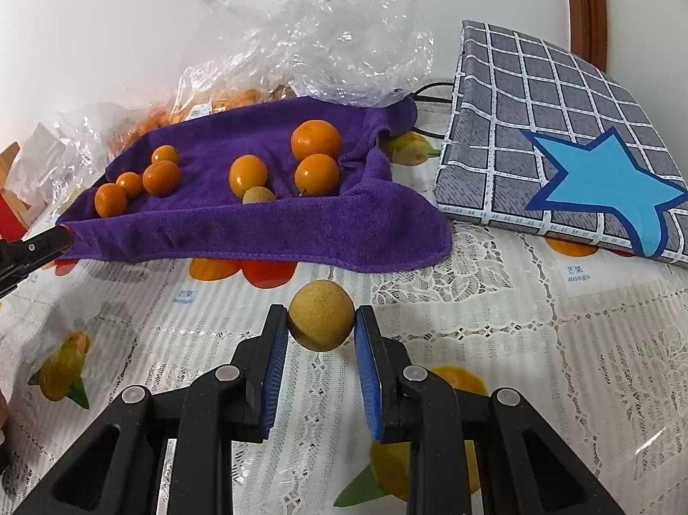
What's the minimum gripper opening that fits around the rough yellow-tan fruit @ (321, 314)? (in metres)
0.027 metres

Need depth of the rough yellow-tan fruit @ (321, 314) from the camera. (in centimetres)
11.0 centimetres

